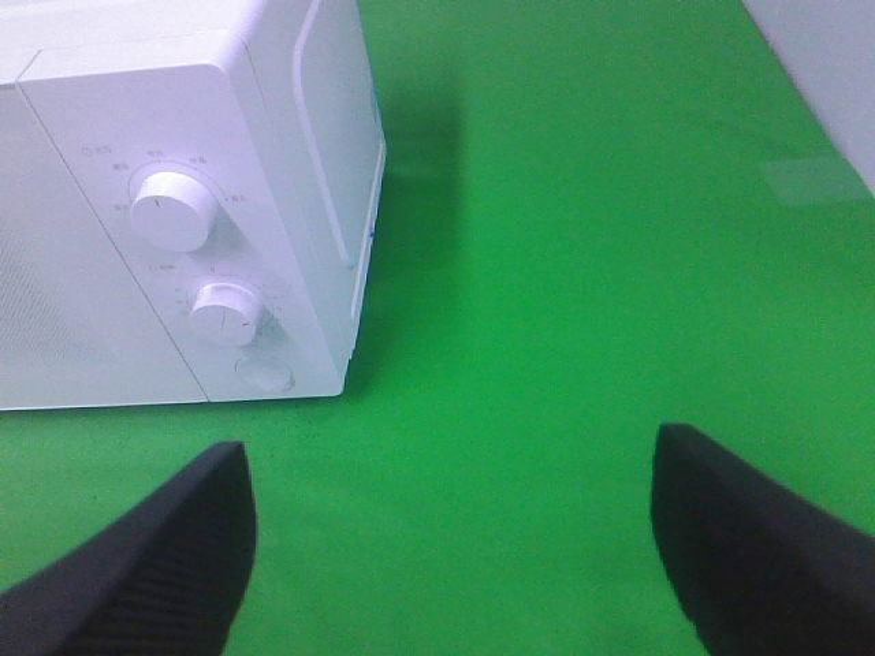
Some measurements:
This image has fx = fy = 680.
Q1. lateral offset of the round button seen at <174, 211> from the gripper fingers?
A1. 12.0 cm to the left

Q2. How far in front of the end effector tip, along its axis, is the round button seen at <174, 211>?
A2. ~21.9 cm

